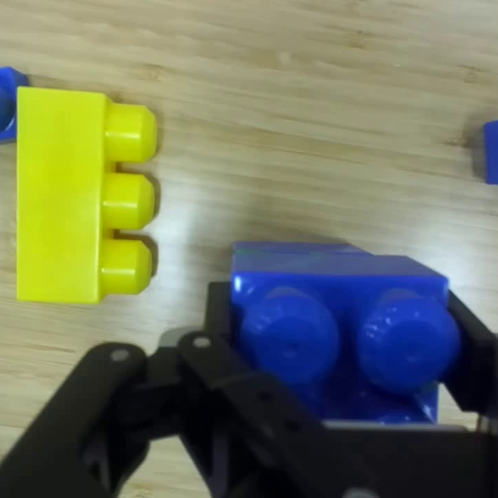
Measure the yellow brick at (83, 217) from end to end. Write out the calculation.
Physical size: about 9.6 cm
Edge pixels: (81, 302), (87, 93)
Size in pixels = sqrt((87 - 81)^2 + (302 - 93)^2) = 209 px
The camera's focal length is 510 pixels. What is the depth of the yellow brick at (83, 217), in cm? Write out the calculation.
Depth = focal length * physical size / size in pixels = 510 * 9.6 / 209 = 23.4 cm
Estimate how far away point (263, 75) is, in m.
0.255
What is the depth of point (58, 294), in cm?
23.9
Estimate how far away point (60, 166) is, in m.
0.230
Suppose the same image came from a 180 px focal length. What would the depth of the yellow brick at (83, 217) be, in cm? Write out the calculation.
Depth = focal length * physical size / size in pixels = 180 * 9.6 / 209 = 8.3 cm
